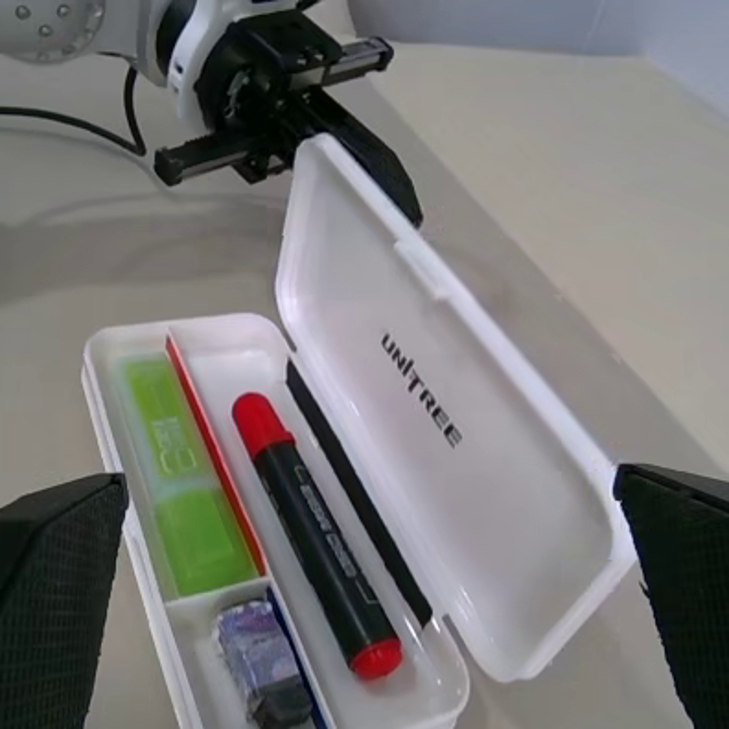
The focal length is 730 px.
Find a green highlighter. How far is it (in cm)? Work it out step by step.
Position in the image: (205, 547)
Edge pixels: (146, 483), (210, 463)
Span in the image = sqrt((210 - 146)^2 + (483 - 463)^2) = 67 px
True span: about 2.5 cm
Depth = focal length * true span / span in the image = 730 * 2.5 / 67 = 27.2 cm
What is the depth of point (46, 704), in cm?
7.2
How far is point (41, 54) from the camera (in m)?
0.317
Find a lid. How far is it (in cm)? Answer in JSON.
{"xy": [486, 483], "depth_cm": 23.6}
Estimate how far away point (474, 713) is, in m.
0.235
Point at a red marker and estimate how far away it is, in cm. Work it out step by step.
Position in the image: (359, 626)
Edge pixels: (293, 546), (336, 524)
Span in the image = sqrt((336 - 293)^2 + (546 - 524)^2) = 48 px
True span: about 1.7 cm
Depth = focal length * true span / span in the image = 730 * 1.7 / 48 = 25.9 cm
